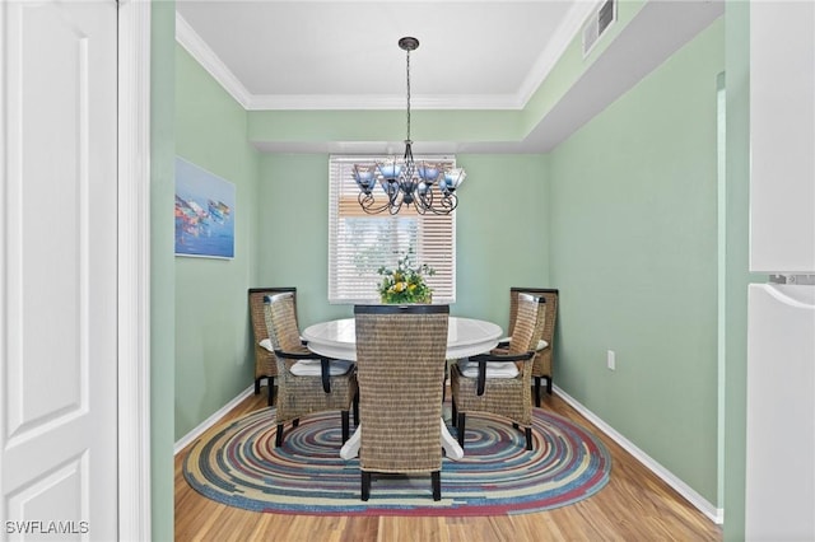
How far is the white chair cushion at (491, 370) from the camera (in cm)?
265.2
